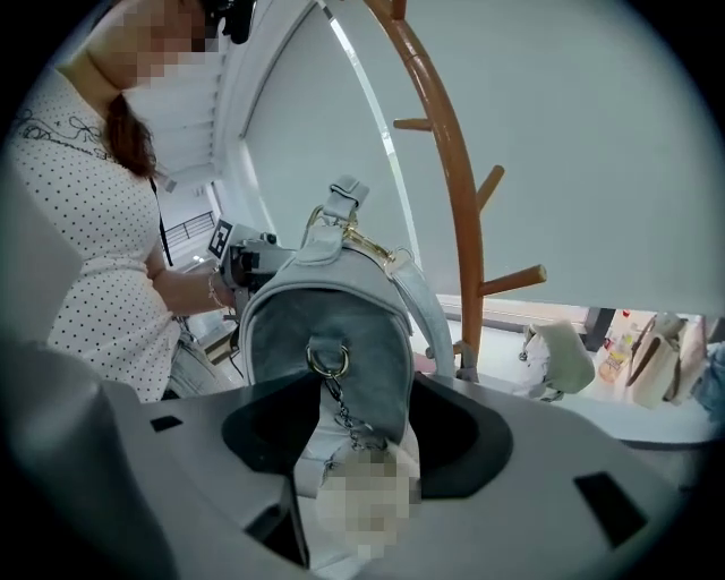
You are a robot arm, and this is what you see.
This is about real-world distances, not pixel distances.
How long would a straight line from the spot at pixel (x=450, y=163) to the spot at pixel (x=472, y=318) be? Answer in a sentence.

Going straight from the spot at pixel (x=450, y=163) to the spot at pixel (x=472, y=318) covers 0.214 m.

Less than 0.2 m from the camera: is that where the spot at pixel (x=482, y=175) is? Write 1 for yes and 0 for no.

0

Check whether the distance from the camera to the spot at pixel (x=247, y=250) exceeds 0.4 m. Write 1 for yes and 0 for no.

0

Between the spot at pixel (x=450, y=163) and the spot at pixel (x=337, y=352), what's closest to the camera? Answer in a sentence.

Of the two, the spot at pixel (x=450, y=163) and the spot at pixel (x=337, y=352), the one nearest the camera is the spot at pixel (x=337, y=352).

Am I right that the spot at pixel (x=515, y=304) is closer to the camera than the spot at pixel (x=472, y=318), or not? Write 1 for yes and 0 for no.

0

What's the distance from my viewpoint to the spot at pixel (x=358, y=397)? Answer in a sentence.

The depth of the spot at pixel (x=358, y=397) is 0.090 m.

Between the spot at pixel (x=482, y=175) and the spot at pixel (x=515, y=304), how far is it? Answer in a sentence.

Measured point to point, the spot at pixel (x=515, y=304) and the spot at pixel (x=482, y=175) are 0.709 m apart.

